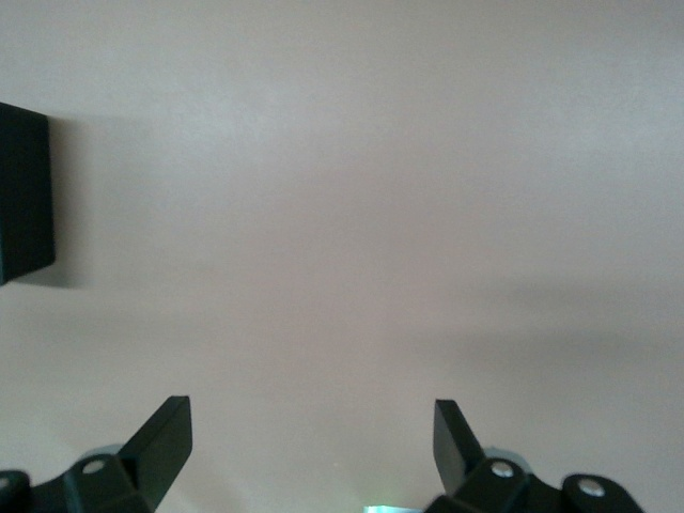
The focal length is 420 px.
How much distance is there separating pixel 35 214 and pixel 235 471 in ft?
1.631

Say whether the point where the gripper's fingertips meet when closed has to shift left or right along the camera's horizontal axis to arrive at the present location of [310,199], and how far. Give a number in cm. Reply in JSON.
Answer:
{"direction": "left", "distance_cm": 3.7}

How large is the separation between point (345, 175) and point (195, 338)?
33.8cm

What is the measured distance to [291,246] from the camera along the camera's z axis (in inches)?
23.42

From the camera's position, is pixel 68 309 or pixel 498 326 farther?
pixel 68 309

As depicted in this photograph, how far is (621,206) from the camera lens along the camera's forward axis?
0.543 m

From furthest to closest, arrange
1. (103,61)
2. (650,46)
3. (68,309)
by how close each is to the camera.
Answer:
(68,309), (103,61), (650,46)

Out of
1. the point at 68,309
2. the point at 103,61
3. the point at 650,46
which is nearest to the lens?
the point at 650,46

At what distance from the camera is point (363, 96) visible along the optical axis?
0.548m

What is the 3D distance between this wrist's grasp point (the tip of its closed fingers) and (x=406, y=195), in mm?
439

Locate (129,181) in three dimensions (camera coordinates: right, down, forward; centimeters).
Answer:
(-31.4, -11.3, 60.0)

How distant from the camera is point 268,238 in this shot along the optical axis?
0.596m

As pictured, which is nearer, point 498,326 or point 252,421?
point 498,326

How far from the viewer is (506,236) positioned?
564mm

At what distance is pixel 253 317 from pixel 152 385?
209mm

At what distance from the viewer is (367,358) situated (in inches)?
24.22

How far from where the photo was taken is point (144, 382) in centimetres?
65.8

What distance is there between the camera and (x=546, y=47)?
51.7 cm

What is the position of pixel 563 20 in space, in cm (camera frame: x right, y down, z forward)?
(27.2, -29.5, 50.9)

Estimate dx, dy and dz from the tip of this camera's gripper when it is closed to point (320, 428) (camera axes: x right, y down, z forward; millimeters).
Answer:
(-28, 205, 480)

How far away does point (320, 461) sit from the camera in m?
0.655

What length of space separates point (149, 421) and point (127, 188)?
21.89 inches

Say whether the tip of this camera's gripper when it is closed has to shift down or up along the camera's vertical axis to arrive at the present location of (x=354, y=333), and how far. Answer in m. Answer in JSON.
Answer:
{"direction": "down", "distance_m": 0.052}

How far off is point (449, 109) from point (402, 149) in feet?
0.258

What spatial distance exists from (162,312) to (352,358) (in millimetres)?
298

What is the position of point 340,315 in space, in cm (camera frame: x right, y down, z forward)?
(-0.6, 8.4, 60.7)

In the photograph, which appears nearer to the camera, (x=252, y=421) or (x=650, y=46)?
(x=650, y=46)
